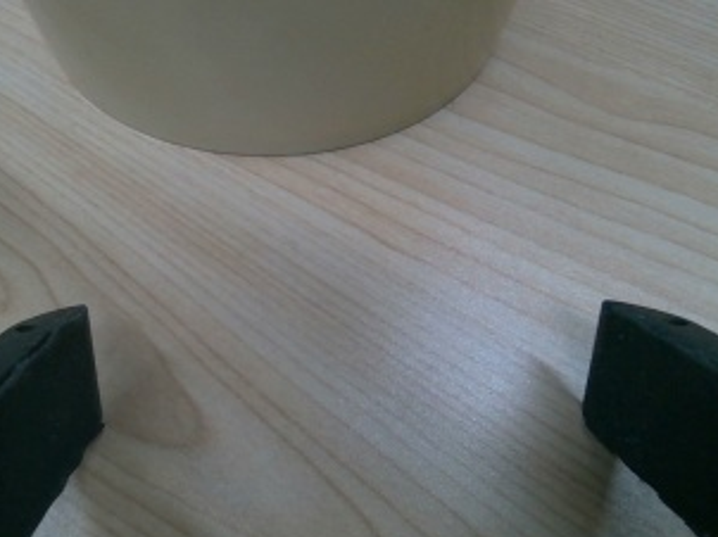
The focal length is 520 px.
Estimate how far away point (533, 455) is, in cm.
9.3
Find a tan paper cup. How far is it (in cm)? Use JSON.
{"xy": [236, 77], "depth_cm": 10.4}
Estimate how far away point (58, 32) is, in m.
0.12
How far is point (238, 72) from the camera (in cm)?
10.3
